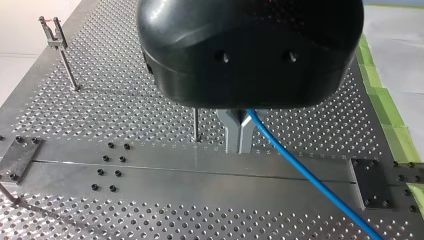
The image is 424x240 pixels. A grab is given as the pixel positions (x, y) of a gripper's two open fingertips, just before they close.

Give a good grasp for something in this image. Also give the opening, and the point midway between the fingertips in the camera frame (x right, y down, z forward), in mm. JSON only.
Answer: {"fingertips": [[34, 34], [73, 33]], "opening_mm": 72, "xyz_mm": [-306, -182, 578]}

